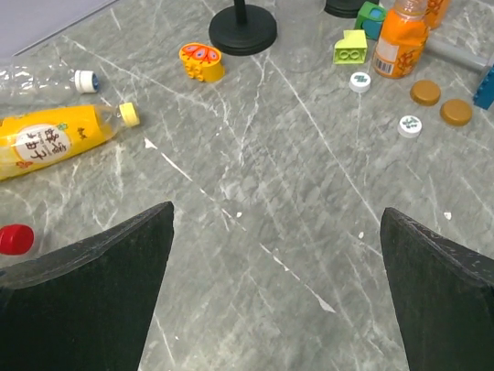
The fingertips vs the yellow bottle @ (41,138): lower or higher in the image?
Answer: lower
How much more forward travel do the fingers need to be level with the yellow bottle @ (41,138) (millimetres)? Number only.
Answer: 207
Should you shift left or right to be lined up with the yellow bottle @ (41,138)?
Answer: left
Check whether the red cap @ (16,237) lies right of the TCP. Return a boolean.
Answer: false
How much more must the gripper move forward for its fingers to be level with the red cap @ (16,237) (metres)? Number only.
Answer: 0.094
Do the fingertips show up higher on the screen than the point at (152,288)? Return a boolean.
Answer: true
